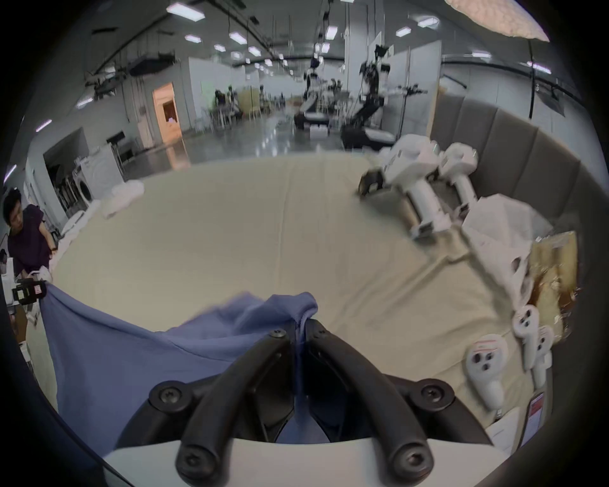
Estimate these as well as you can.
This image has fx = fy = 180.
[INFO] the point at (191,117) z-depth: 4.423 metres
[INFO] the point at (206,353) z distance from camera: 0.168 metres
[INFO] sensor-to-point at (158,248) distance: 0.317 metres
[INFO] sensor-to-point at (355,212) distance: 0.388 metres
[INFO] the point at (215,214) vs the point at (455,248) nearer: the point at (455,248)
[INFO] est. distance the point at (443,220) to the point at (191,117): 7.343 metres
